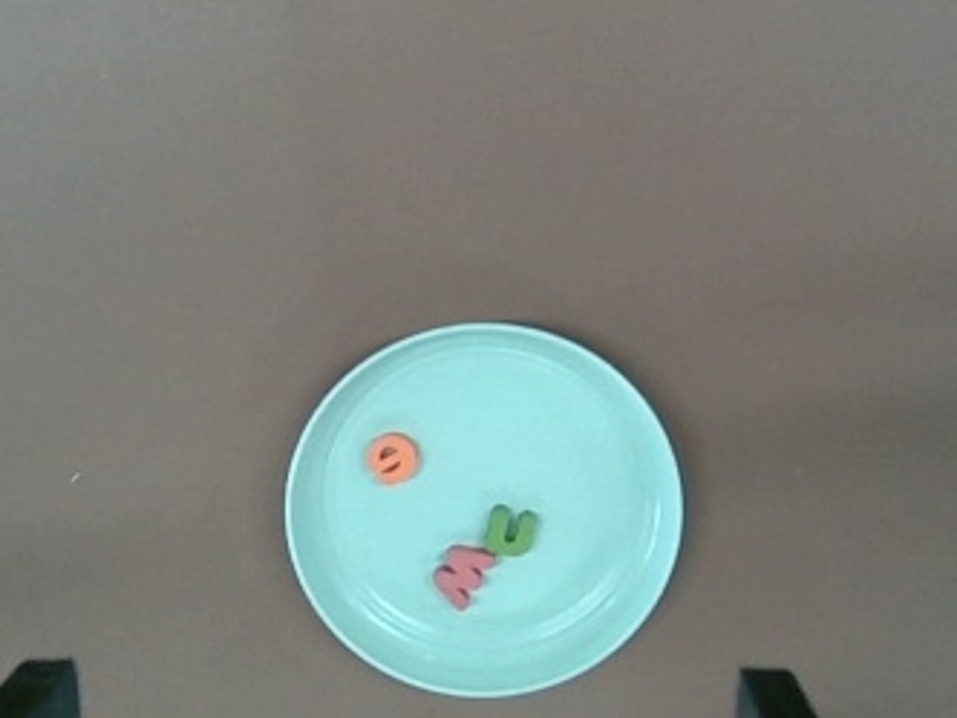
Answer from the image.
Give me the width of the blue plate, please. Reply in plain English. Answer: Approximately 7.7in.
